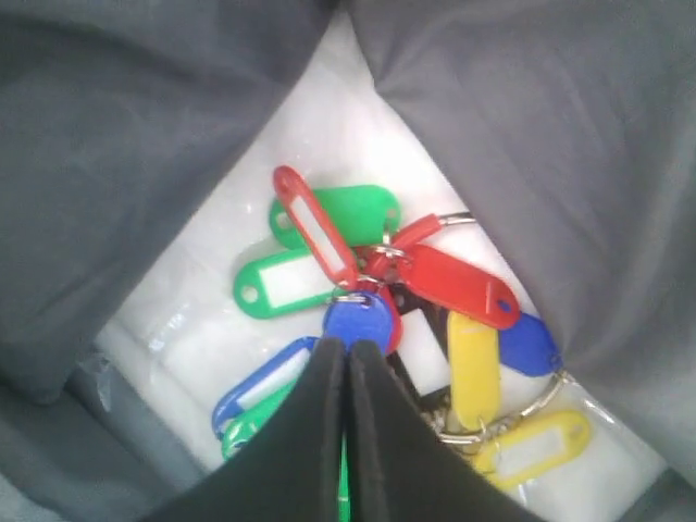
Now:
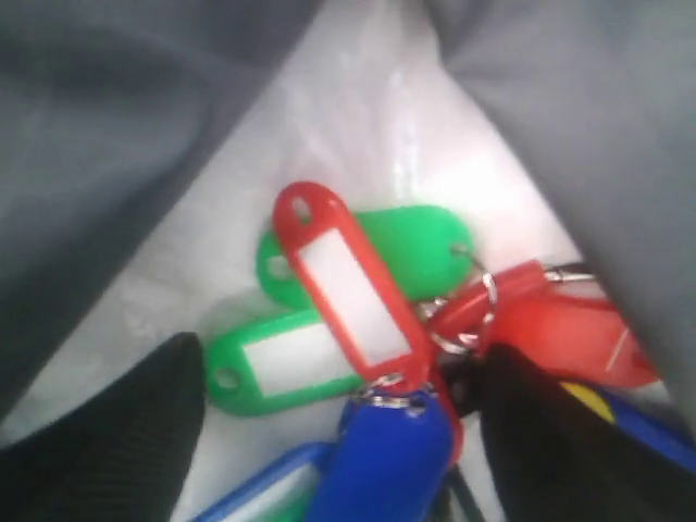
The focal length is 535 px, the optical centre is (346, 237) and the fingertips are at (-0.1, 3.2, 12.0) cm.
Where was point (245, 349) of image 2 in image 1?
[262, 274]
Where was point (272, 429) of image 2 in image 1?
[276, 328]
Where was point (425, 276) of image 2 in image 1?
[364, 232]
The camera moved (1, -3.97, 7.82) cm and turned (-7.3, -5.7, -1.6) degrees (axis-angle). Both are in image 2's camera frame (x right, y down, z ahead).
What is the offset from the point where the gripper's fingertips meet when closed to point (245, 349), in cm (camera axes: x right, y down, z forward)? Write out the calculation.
Same point in image 1: (262, 274)
Lens distortion: small
With the camera's turn undone = (262, 274) rotated by (7.3, 5.7, 1.6) degrees = (316, 204)
Shift in y = 204 - 349 = -145 px
Pixels from centre = 204 - 237 = -33 px
Depth = (focal length * move down - pixels from centre * move ahead) / shift = (535 * (-3.97) - (-33) * 7.82) / (-145) = (-2123.95 - (-258.06)) / (-145) = -1865.89 / (-145) = 12.9 cm
Right of the camera = (x - centre x) * depth / focal length = (245 - 346) * 12.9 / 535 = -2.4 cm
Down from the camera = (y - centre y) * depth / focal length = (349 - 237) * 12.9 / 535 = 2.7 cm
From the fingertips = (right, down, depth) - fingertips = (-2.4, 2.7, 12.9) - (-0.1, 3.2, 12.0) = (-2.3, -0.5, 0.9) cm
Is that point where the fingertips would close? maybe
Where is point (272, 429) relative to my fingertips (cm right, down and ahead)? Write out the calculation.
Same point in image 1: (276, 328)
Lens distortion: small
With the camera's turn undone = (276, 328) rotated by (7.3, 5.7, 1.6) degrees = (329, 257)
Shift in y = 257 - 429 = -172 px
Pixels from centre = 257 - 237 = 20 px
Depth = (focal length * move down - pixels from centre * move ahead) / shift = (535 * (-3.97) - 20 * 7.82) / (-172) = (-2123.95 - 156.4) / (-172) = -2280.35 / (-172) = 13.3 cm
Right of the camera = (x - centre x) * depth / focal length = (272 - 346) * 13.3 / 535 = -1.8 cm
Down from the camera = (y - centre y) * depth / focal length = (429 - 237) * 13.3 / 535 = 4.8 cm
From the fingertips = (right, down, depth) - fingertips = (-1.8, 4.8, 13.3) - (-0.1, 3.2, 12.0) = (-1.7, 1.6, 1.3) cm
Is that point where the fingertips would close? no
